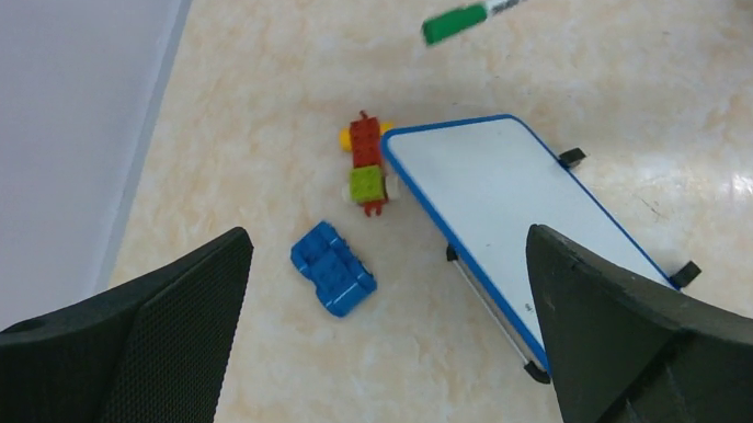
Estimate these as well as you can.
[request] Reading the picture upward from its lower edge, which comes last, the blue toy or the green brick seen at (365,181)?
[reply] the green brick
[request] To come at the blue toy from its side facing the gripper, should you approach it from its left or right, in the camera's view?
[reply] right
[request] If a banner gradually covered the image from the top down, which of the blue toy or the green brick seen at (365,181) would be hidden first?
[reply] the green brick
